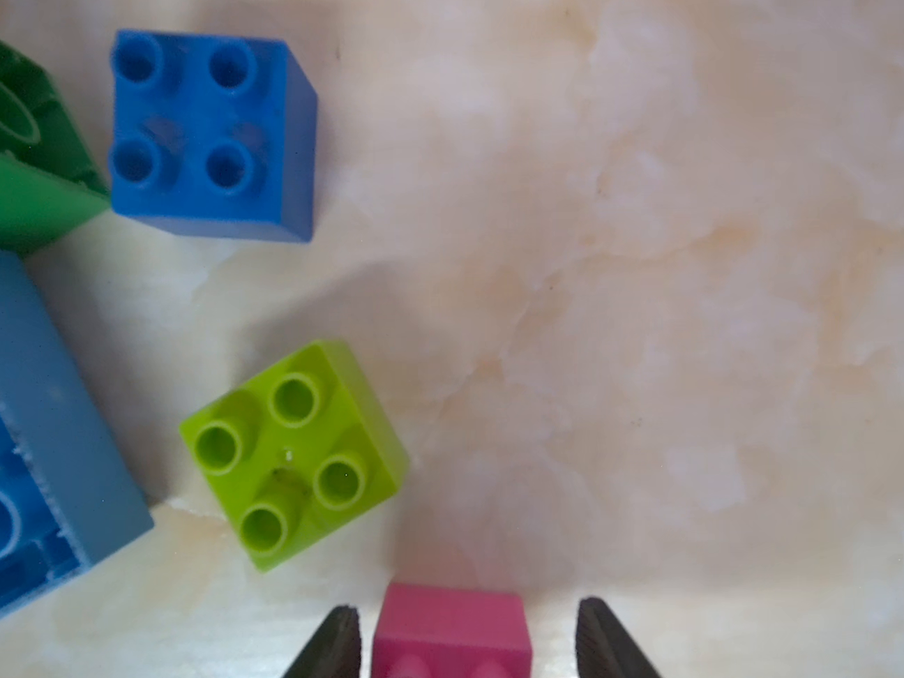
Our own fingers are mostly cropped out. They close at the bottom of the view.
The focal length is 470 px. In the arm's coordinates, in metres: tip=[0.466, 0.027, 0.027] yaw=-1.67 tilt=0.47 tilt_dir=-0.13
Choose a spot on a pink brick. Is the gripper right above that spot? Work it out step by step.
Pink brick: pixel (452, 649)
Spot straight below the gripper: (470, 631)
Error right in the image ≈ -0.004 m
Error up in the image ≈ -0.002 m
Image right, in the arm's axes = (cos(yaw), sin(yaw)) = (cos(-1.67), sin(-1.67)) = (-0.099, -0.995)
Image up, in the arm's axes = (-sin(yaw), cos(yaw)) = (0.995, -0.099)
Move = error right · image right + error up · image up = -0.004 · (-0.099, -0.995) + (-0.002) · (0.995, -0.099) = (-0.002, 0.004) m
New position = tip + move = (0.466, 0.027) + (-0.002, 0.004) = (0.464, 0.031) m
Distance to move = √((-0.002)² + 0.004²) = 0.004 m
Lined up (within 0.02 m)? 0.004 < 0.02, so yes
